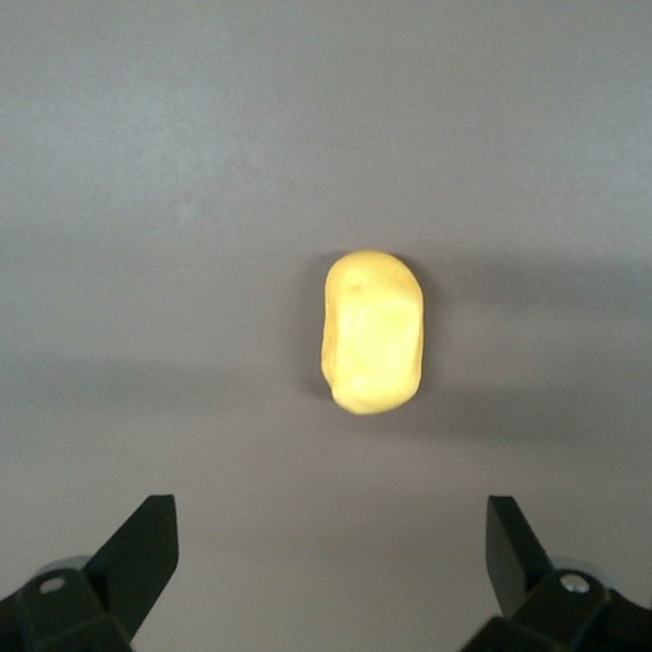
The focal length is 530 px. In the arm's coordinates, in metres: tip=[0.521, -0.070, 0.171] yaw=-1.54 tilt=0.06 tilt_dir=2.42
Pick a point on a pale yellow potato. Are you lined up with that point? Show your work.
Pale yellow potato: pixel (375, 306)
Spot straight below the gripper: (356, 416)
Offset right in the image ≈ 0.012 m
Offset up in the image ≈ 0.060 m
Image right, in the arm's axes = (cos(yaw), sin(yaw)) = (cos(-1.54), sin(-1.54)) = (0.031, -1.000)
Image up, in the arm's axes = (-sin(yaw), cos(yaw)) = (1.000, 0.031)
Move = offset right · image right + offset up · image up = 0.012 · (0.031, -1.000) + 0.060 · (1.000, 0.031) = (0.060, -0.010) m
Target = tip + move = (0.521, -0.070) + (0.060, -0.010) = (0.581, -0.080) m
Length of the move = √(0.060² + (-0.010)²) = 0.061 m
Lined up (within 0.02 m)? 0.061 ≥ 0.02, so no
